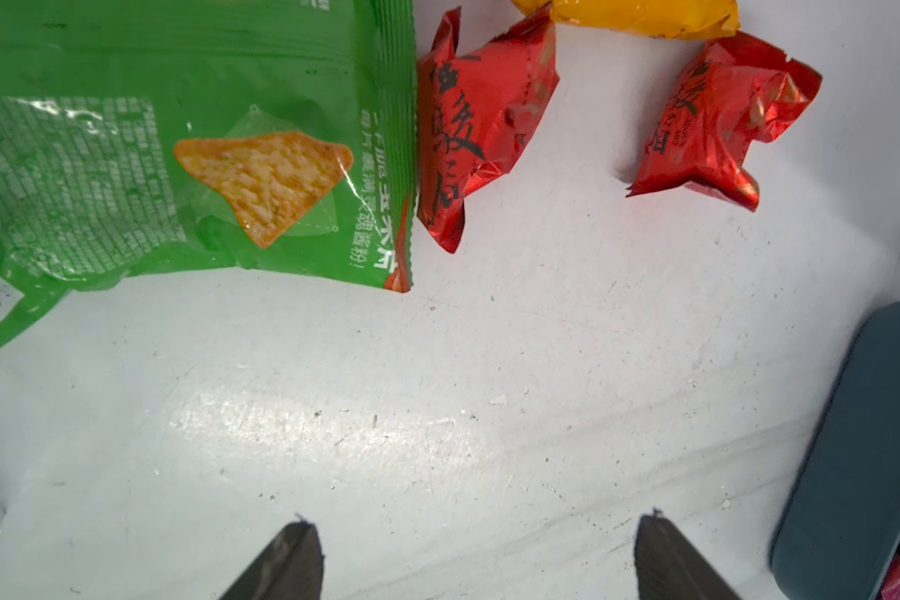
1. Should you shift left or right to be lined up with the large green snack bag seen at (x=137, y=48)?
left
2. For this image, determine the depth of the red tea bag seen at (x=490, y=89). Answer in cm. Digits only.
14.4
3. Where do I need to move, side to side and up and down, to be pointing at the red tea bag seen at (x=490, y=89)? Answer in cm. Digits only. Count left and up as positive.
(-1.1, 6.8)
